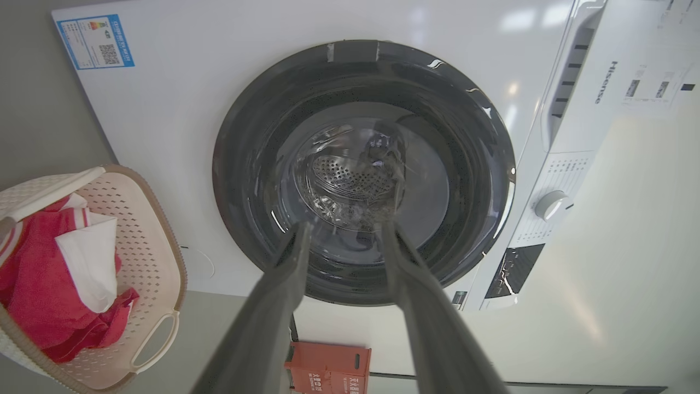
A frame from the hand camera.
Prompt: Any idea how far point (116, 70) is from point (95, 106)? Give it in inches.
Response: I get 3.4 inches.

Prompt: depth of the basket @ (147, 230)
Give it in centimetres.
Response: The camera is 43.8 centimetres from the basket @ (147, 230).

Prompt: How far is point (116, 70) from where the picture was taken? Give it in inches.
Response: Looks like 15.7 inches.

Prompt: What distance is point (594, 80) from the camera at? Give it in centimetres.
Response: 33.7 centimetres from the camera.

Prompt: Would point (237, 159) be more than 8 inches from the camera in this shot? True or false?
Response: true

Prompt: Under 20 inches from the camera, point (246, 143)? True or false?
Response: true

